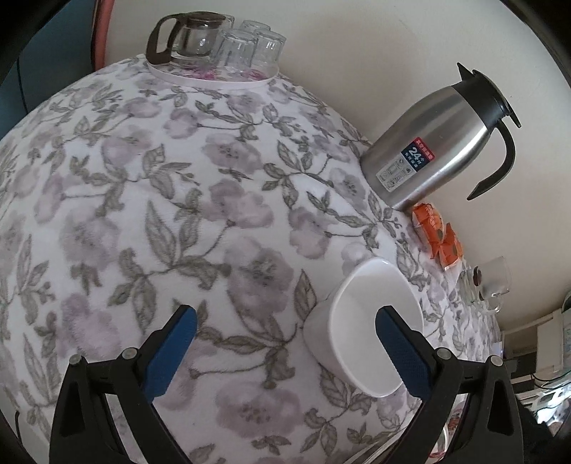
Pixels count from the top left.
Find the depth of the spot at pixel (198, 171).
20.6 cm.
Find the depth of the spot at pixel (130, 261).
15.0 cm.
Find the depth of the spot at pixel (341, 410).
17.1 cm.
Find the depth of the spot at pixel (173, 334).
8.2 cm.
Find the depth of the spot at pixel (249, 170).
23.3 cm.
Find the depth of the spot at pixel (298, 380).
17.0 cm.
